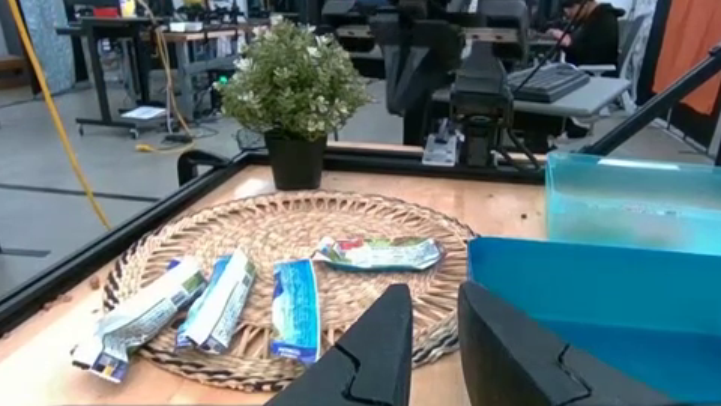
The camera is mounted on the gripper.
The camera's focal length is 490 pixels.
Please tell me the depth of the small potted plant @ (293, 86) as seen from the camera. Report lengths in feet.
About 2.0 feet
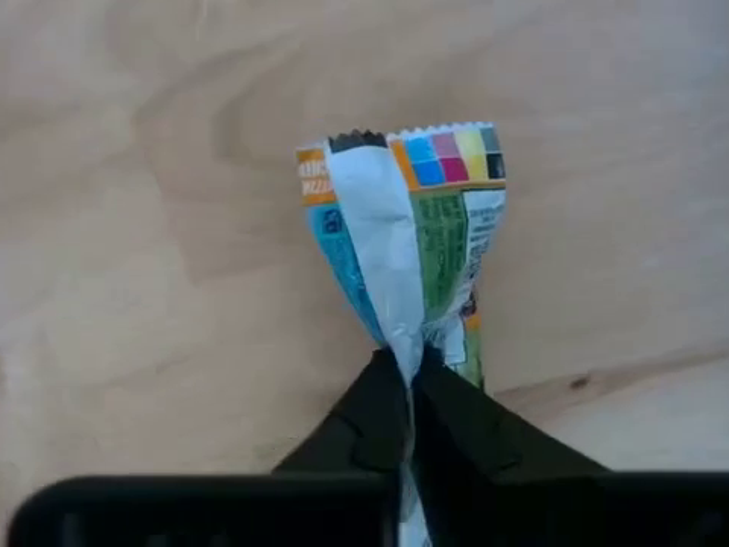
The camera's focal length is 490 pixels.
Please tell me the depth of the blue-green-and-silver granola bar @ (401, 243) as seen from the camera. Report lengths in feet.
About 0.3 feet
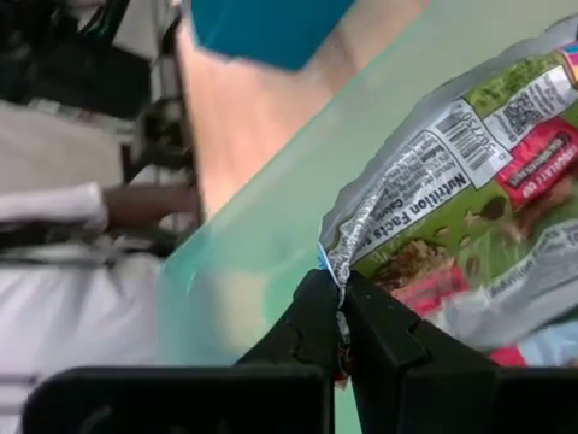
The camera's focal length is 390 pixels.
Please tell me the depth of the granola bar @ (477, 157) as seen from the camera. Report lengths in feet.
About 0.3 feet
